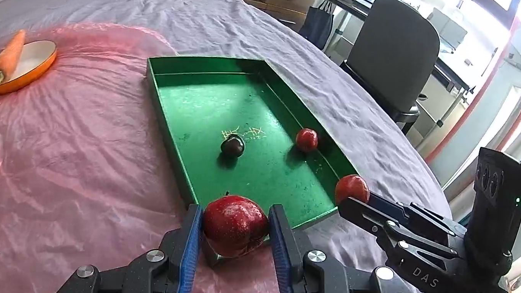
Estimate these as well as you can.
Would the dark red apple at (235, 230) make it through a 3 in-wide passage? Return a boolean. True
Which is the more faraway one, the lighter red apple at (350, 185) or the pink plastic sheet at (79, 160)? pink plastic sheet
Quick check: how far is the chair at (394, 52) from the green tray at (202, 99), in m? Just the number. 0.934
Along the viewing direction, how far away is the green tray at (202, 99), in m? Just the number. 0.342
